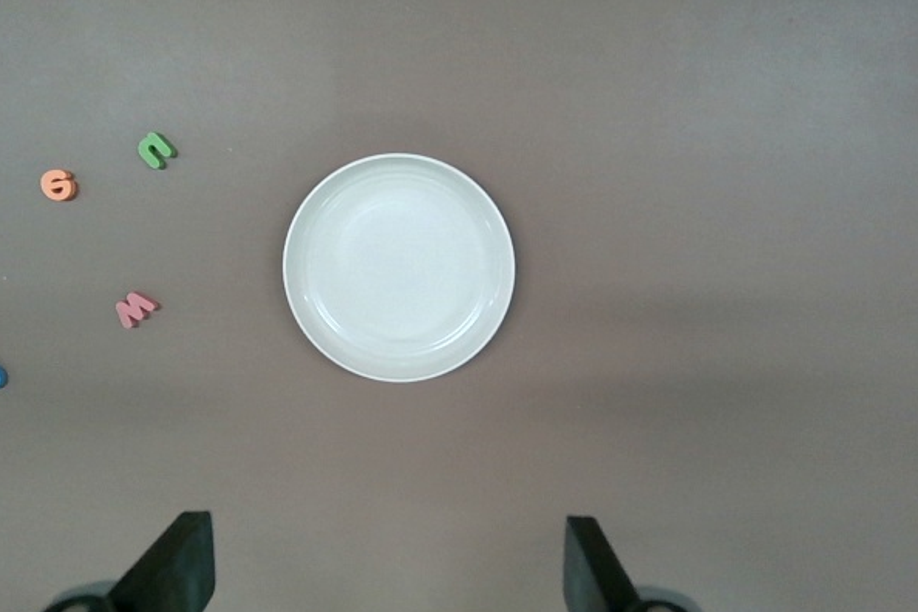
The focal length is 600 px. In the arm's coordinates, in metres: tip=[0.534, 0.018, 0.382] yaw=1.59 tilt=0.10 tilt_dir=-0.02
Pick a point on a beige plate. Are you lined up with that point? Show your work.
Beige plate: pixel (401, 268)
Spot straight below the gripper: (418, 288)
Gap right in the picture ≈ -0.015 m
Gap up in the picture ≈ 0.018 m
Picture right, in the arm's axes = (cos(yaw), sin(yaw)) = (cos(1.59), sin(1.59)) = (-0.019, 1.000)
Picture up, in the arm's axes = (-sin(yaw), cos(yaw)) = (-1.000, -0.019)
Move = gap right × picture right + gap up × picture up = -0.015 × (-0.019, 1.000) + 0.018 × (-1.000, -0.019) = (-0.018, -0.015) m
Goal = tip + move = (0.534, 0.018) + (-0.018, -0.015) = (0.516, 0.003) m
Length of the move = √((-0.018)² + (-0.015)²) = 0.023 m
Lined up (within 0.02 m)? 0.023 ≥ 0.02, so no
